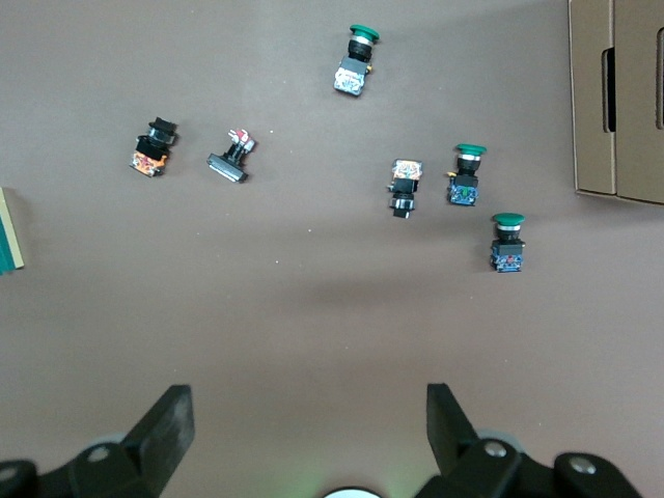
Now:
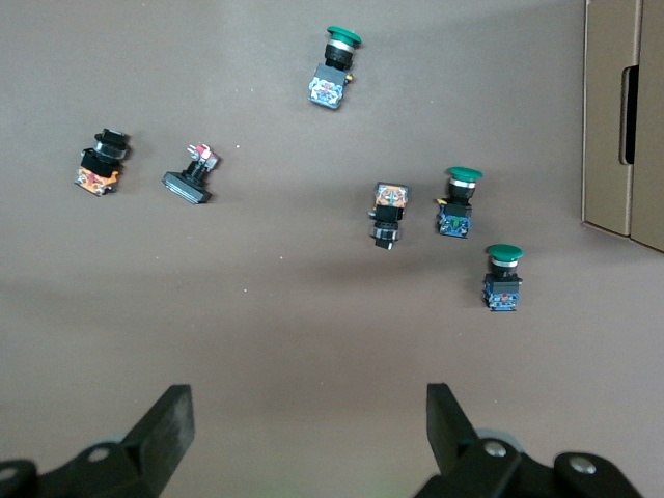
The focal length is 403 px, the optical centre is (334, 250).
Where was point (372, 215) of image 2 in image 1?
[391, 187]
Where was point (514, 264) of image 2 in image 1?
[517, 227]
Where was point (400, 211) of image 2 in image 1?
[416, 183]
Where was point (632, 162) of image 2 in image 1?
[614, 130]
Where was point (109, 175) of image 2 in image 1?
[159, 159]
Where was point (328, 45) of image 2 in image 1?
[351, 40]
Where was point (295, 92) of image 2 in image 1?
[321, 83]
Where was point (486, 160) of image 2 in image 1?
[488, 137]
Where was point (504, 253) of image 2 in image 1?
[508, 218]
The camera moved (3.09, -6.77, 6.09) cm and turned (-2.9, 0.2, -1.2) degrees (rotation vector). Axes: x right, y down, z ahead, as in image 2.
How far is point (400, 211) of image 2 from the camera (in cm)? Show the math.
In image 1: (416, 183)
Lens distortion: small
Corrected for the turn = (416, 183) rotated by (2.9, -0.2, 1.2) degrees = (417, 164)
Shift in y = 164 − 211 = -47 px
Pixels from centre = 164 − 250 = -86 px
Depth = (focal length × move down − pixels from centre × move ahead) / shift = (403 × (-6.77) − (-86) × 6.09) / (-47) = (-2728.31 − (-523.74)) / (-47) = -2204.57 / (-47) = 46.9 cm
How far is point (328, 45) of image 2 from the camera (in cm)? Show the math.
In image 1: (351, 40)
Lens distortion: small
Corrected for the turn = (351, 40) rotated by (2.9, -0.2, 1.2) degrees = (355, 14)
Shift in y = 14 − 45 = -31 px
Pixels from centre = 14 − 250 = -236 px
Depth = (focal length × move down − pixels from centre × move ahead) / shift = (403 × (-6.77) − (-236) × 6.09) / (-31) = (-2728.31 − (-1437.24)) / (-31) = -1291.07 / (-31) = 41.6 cm
